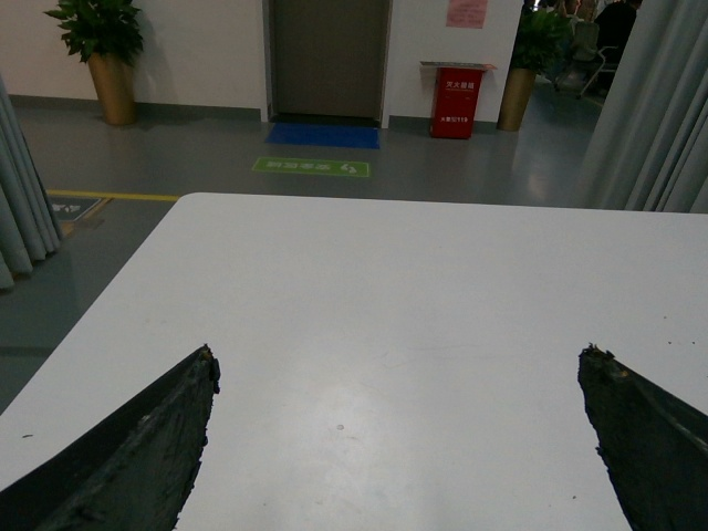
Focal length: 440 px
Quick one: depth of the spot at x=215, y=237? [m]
Roughly 0.597m.
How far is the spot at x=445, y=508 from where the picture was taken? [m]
I'd say 0.279m.
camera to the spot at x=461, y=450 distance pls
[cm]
Looks like 31.7cm.
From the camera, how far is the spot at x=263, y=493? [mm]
It's about 283mm away.
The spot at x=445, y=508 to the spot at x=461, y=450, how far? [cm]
Roughly 4.8cm.
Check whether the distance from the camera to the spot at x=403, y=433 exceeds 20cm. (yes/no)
Yes.
